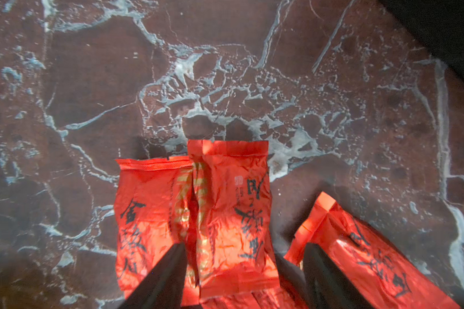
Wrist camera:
Tell me how far into the scene the red sachet near (400, 292) sits, measured from the camera. A rough figure will do. Write numbers in words. -> thirteen centimetres
What's the approach distance from the fingertips to the red tea bag near (236, 264)? A rough figure will do. Write numbers in words. -> two centimetres
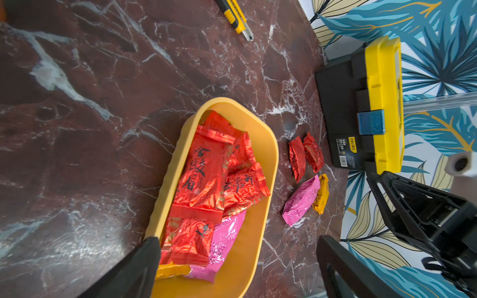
Tell me how far into the scene the storage box near (234, 276) sits, measured from the camera. A rough figure will do. Write numbers in words. -> twenty-five centimetres
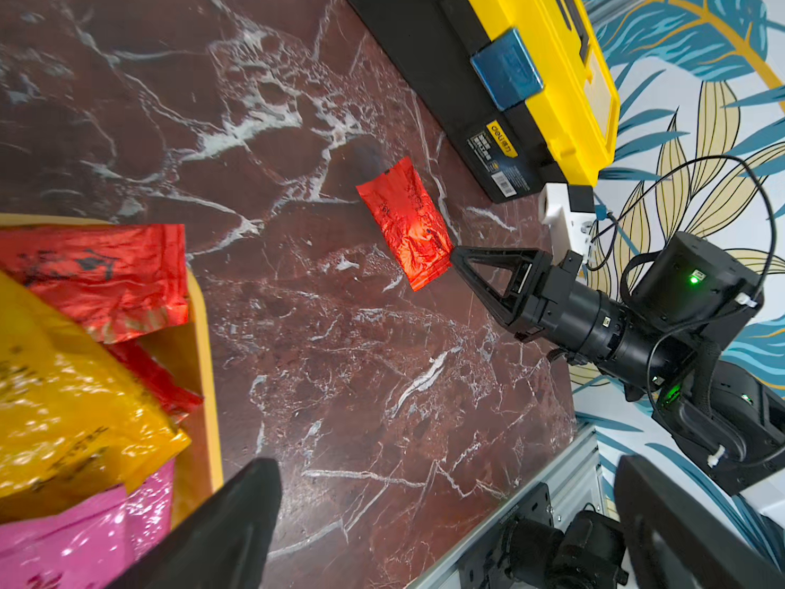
Tell me how far into the scene the red sachet near (400, 202) sits, measured from the camera. A rough figure will do. Write numbers in words. -> thirty-two centimetres
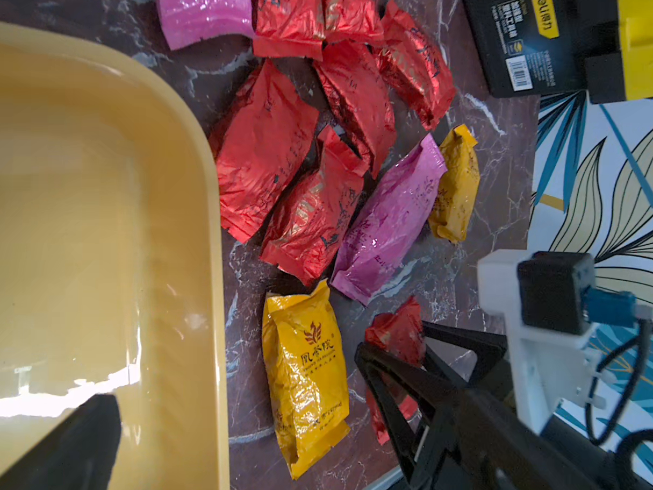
Tell me how far into the scene the red sachet near (262, 138) sits, measured from the camera. A rough figure will do. Write numbers in words. -> twenty-two centimetres
